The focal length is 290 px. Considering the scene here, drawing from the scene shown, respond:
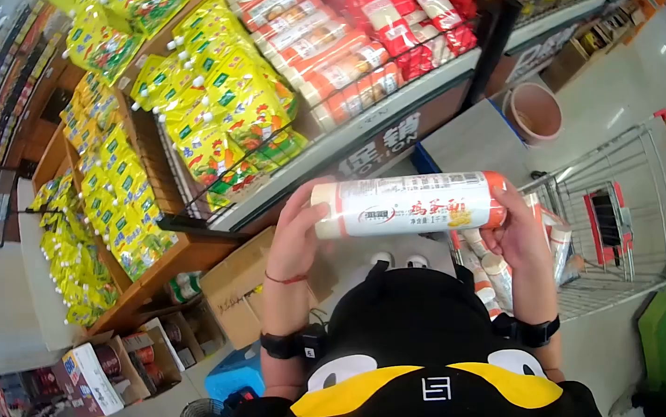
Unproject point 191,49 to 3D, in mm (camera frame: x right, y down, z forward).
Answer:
(-386, -435, 627)

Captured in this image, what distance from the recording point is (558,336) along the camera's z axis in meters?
0.285

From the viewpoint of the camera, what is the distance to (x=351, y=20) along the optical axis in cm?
69.8

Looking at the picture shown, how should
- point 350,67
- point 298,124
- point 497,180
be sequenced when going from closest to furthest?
point 497,180 < point 350,67 < point 298,124

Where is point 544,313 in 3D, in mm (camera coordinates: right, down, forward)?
(284, 139, 291)

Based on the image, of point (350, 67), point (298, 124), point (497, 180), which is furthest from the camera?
point (298, 124)

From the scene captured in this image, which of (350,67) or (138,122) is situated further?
(138,122)

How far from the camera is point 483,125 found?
1075 mm

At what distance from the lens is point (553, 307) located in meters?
0.288

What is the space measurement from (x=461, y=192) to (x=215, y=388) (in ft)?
3.688

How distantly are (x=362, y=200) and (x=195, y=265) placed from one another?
82.8 cm

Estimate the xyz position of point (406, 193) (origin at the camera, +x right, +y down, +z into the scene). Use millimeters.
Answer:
(83, -17, 321)

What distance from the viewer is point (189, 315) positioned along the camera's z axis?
1477 mm

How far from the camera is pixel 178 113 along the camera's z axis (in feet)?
2.284

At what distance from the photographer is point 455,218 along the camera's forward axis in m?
0.317

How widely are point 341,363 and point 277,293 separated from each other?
0.150 metres

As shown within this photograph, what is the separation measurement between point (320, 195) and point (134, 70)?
72.0 centimetres

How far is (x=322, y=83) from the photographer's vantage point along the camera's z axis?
66.9cm

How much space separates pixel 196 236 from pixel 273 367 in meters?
0.505

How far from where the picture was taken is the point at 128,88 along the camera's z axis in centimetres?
65.0

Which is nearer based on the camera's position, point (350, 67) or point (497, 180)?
point (497, 180)

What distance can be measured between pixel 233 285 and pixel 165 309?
59.9 centimetres
